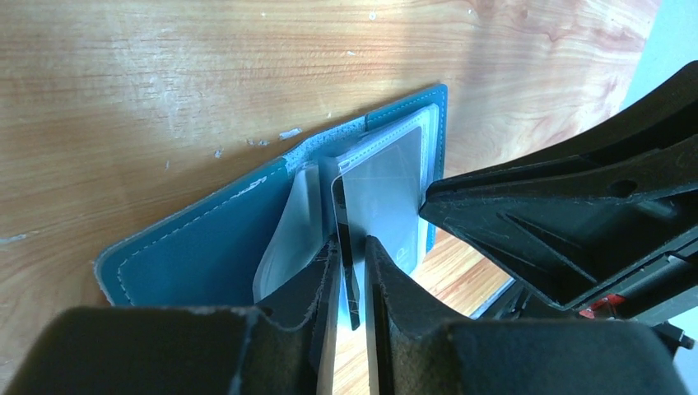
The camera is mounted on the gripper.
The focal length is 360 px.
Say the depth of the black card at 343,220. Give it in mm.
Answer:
139
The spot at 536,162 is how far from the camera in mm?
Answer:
160
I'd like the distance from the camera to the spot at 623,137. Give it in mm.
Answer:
144
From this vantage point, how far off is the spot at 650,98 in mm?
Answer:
145
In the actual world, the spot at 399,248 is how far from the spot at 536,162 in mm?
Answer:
75
